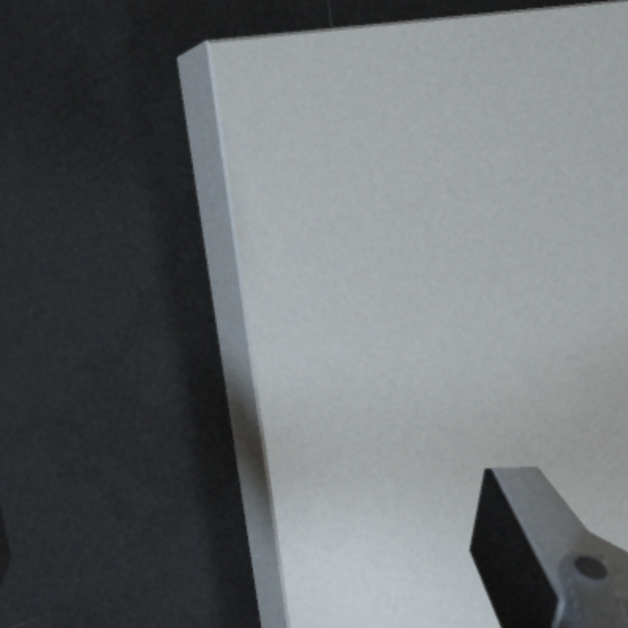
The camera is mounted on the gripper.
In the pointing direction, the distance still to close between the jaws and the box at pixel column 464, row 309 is 7.4 cm.
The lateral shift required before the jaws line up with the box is 6.5 cm to the right.
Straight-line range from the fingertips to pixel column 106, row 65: 11.5 cm.
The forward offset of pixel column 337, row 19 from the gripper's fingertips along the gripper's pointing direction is 11.0 cm.
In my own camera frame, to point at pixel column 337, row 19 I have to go up.
